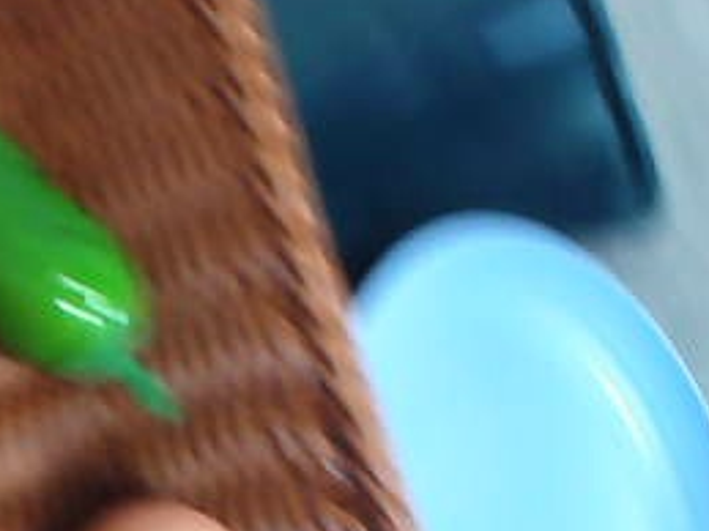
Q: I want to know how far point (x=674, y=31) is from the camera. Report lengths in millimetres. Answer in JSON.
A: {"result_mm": 585}
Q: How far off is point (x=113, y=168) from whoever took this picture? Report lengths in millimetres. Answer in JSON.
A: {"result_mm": 290}
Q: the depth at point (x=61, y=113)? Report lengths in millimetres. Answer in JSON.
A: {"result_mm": 296}
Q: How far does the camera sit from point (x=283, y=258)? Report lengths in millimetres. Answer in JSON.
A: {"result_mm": 276}
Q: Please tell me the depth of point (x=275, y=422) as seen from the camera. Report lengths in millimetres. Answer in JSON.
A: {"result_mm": 275}
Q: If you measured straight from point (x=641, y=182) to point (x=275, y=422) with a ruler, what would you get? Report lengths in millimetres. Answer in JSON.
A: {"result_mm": 279}
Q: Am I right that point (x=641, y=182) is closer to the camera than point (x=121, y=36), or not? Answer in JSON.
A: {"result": false}
